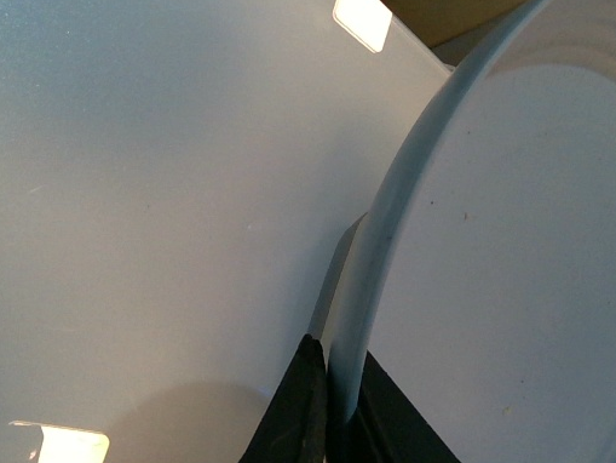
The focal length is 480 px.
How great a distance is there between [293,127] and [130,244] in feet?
0.611

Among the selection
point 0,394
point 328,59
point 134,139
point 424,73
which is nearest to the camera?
point 0,394

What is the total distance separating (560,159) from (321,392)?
110mm

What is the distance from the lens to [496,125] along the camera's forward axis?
0.128 m

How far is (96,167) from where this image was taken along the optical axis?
0.346 m

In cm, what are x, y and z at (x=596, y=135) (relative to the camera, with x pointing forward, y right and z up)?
(15.3, 8.9, 3.0)

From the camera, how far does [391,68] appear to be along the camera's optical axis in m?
0.536

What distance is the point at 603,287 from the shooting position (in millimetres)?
173

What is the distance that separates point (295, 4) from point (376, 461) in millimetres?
465

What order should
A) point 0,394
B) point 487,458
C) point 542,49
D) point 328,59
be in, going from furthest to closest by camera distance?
1. point 328,59
2. point 0,394
3. point 487,458
4. point 542,49

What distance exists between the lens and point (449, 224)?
4.92 inches

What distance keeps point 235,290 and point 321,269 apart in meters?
0.095

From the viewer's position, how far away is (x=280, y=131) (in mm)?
444

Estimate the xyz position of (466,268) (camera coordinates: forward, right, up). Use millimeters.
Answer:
(131, 42, -10)

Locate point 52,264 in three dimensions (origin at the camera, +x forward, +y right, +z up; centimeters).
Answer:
(32.4, -17.7, -2.3)

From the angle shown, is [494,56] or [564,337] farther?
[564,337]

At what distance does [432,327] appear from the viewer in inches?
5.00

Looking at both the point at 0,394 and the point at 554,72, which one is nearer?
the point at 554,72

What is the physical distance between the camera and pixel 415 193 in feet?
0.278

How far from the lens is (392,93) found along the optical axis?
536 millimetres

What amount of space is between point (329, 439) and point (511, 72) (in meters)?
0.099

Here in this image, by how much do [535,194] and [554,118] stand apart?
22 millimetres

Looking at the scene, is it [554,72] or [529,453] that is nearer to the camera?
[554,72]
